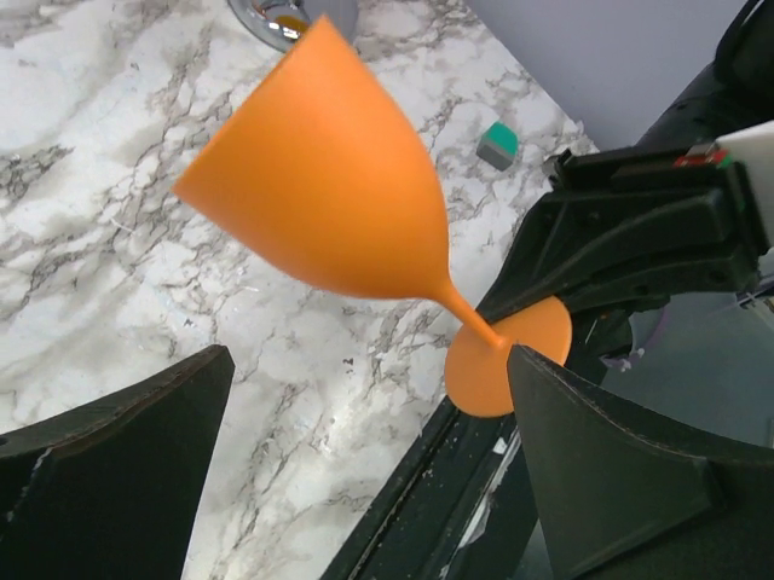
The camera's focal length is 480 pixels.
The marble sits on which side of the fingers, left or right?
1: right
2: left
2: left
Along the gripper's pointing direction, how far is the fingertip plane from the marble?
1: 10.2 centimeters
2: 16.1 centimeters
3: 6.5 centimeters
2: 16.1 centimeters
